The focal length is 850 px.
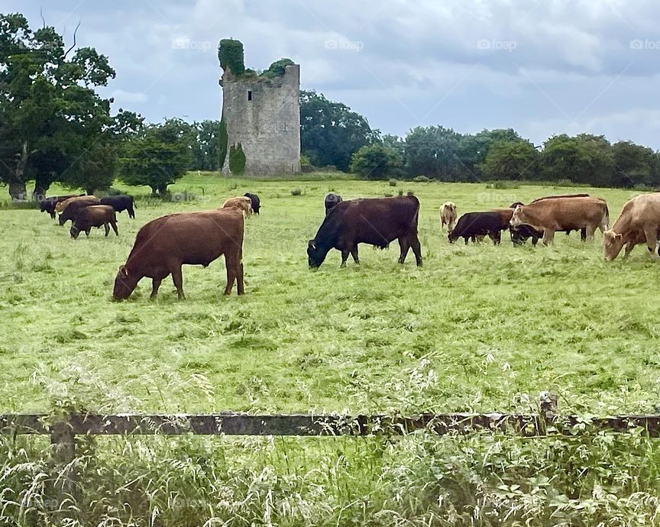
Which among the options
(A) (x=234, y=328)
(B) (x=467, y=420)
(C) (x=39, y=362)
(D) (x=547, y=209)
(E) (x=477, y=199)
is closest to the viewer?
(B) (x=467, y=420)

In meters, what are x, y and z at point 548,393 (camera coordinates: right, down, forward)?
(0.95, 0.57, 3.70)

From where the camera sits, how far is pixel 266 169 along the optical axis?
2913 centimetres

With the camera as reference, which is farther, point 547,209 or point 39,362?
point 547,209

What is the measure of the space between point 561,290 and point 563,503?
7433mm

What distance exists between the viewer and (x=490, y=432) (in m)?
3.67

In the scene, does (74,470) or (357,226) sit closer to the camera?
(74,470)

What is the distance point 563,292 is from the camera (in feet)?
34.7

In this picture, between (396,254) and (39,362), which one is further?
(396,254)

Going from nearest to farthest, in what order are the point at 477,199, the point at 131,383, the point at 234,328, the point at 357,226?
the point at 131,383 < the point at 234,328 < the point at 357,226 < the point at 477,199

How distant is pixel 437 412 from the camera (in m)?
3.88

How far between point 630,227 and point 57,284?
9.37 metres

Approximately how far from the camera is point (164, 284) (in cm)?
1211

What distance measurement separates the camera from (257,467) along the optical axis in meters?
4.01

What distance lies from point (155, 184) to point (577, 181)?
1323 cm

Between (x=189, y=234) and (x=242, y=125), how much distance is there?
767 inches

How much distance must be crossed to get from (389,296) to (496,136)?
74.6 feet

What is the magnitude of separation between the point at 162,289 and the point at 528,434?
8535 mm

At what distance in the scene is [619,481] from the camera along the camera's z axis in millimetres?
3673

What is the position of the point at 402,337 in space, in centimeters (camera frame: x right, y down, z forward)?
(73, 74, 850)

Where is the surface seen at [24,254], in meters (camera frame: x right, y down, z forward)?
(-5.02, -0.14, 14.00)

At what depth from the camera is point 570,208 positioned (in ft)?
57.8

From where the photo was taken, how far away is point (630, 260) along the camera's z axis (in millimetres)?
14161
